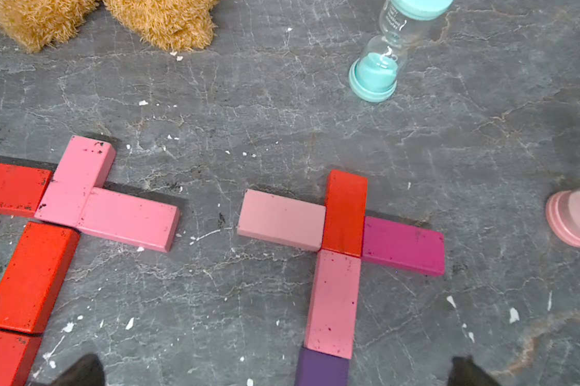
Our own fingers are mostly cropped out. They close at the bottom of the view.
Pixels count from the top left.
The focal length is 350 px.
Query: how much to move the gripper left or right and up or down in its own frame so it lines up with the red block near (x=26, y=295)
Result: 15.6 centimeters to the left and 6.7 centimeters down
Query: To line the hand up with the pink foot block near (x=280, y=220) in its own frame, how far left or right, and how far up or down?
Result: 0.2 centimeters to the left and 4.9 centimeters down
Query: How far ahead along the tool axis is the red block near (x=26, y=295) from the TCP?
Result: ~9.4 centimeters
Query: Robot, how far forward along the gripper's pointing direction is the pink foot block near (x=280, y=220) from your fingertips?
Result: ~14.4 centimeters
